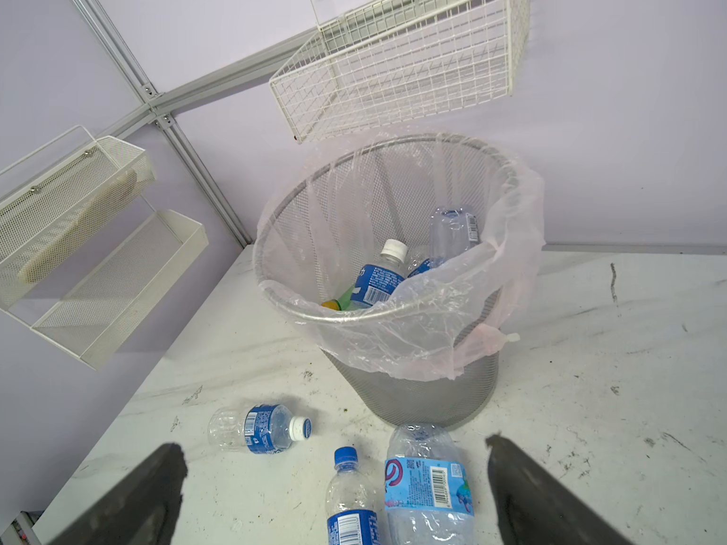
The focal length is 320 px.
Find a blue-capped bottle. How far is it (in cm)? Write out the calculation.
Pixel: (353, 534)
Edge pixels: (325, 508), (374, 506)
Apparent size = sqrt((374 - 325)^2 + (508 - 506)^2) = 49 px
True size ≈ 5.5 cm
Distance from the camera = focal length * true size / apparent size = 320 * 5.5 / 49 = 35.9 cm
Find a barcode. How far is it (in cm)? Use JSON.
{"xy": [438, 473], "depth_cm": 35.7}
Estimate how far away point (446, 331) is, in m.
0.23
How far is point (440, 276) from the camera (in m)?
0.22
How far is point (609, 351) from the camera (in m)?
0.41
